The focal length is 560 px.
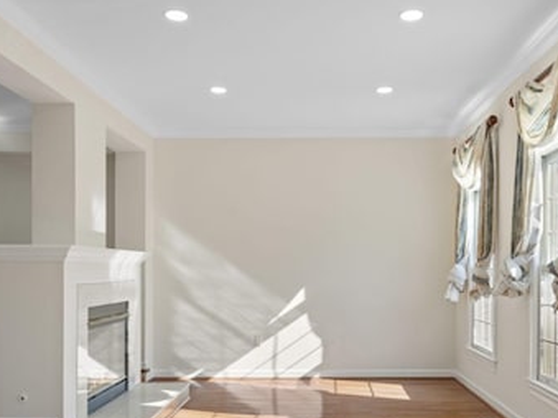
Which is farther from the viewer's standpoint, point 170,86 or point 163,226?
point 163,226

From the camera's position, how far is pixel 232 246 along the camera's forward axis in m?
6.83

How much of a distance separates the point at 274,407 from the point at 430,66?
11.2 feet

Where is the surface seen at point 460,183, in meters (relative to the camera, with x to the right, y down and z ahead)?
(1.98, -0.27, 6.03)

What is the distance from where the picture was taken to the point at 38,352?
4.15 m

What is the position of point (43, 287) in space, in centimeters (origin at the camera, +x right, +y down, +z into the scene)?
(-172, 59, 420)

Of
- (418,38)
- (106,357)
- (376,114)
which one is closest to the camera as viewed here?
(418,38)

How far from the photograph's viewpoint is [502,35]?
4.12 m

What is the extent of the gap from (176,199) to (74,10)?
325 cm

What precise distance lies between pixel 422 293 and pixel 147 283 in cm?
329

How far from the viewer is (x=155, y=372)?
6.66 meters

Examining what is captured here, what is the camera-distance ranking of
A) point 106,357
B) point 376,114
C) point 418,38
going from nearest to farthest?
point 418,38
point 106,357
point 376,114

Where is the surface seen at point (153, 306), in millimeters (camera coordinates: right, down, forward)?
(-1499, 1194, 6771)

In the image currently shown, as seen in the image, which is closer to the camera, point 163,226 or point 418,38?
point 418,38

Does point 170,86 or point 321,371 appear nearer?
point 170,86

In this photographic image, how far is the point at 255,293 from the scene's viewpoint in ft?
22.2

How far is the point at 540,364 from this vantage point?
13.4 ft

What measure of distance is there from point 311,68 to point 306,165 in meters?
2.10

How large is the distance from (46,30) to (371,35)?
7.61 ft

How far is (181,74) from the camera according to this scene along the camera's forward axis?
16.7 feet

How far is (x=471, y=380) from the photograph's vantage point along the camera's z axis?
5783 mm

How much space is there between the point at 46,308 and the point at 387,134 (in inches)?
170

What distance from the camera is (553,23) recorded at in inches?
151
